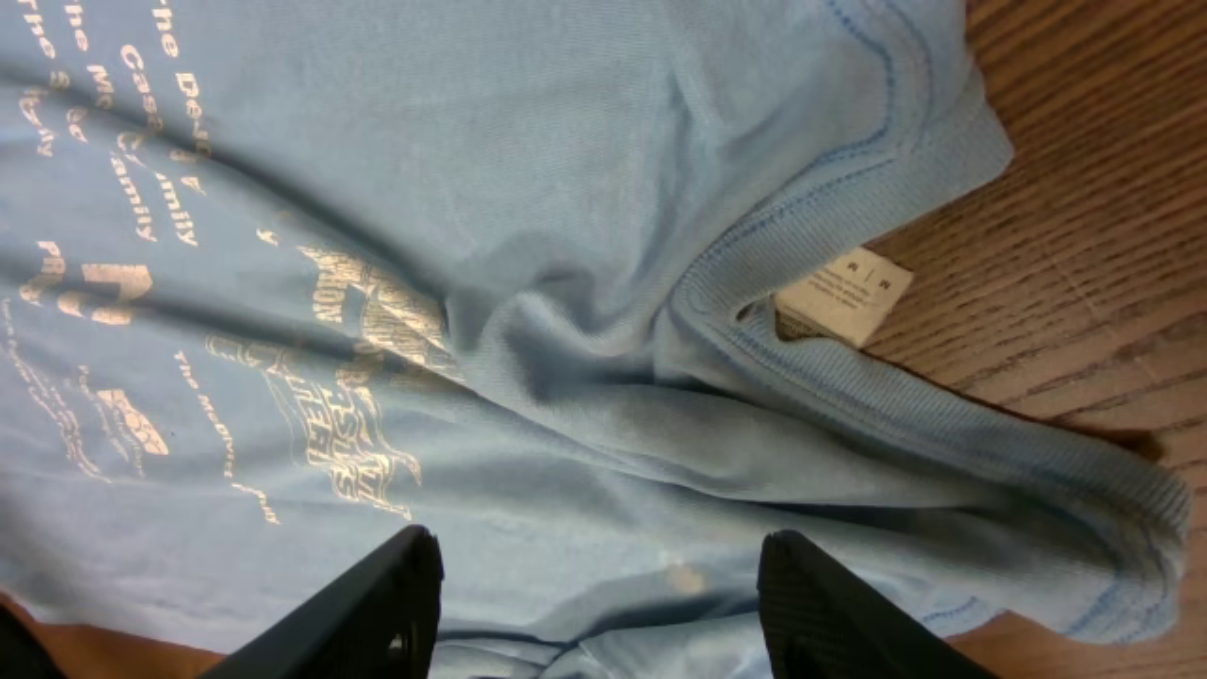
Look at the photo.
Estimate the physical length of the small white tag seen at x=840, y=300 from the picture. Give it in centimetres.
3.4 centimetres
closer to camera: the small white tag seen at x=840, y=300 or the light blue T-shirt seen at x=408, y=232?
the small white tag
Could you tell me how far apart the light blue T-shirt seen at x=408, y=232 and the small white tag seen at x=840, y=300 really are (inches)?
5.1 inches
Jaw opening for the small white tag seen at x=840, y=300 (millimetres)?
23 millimetres
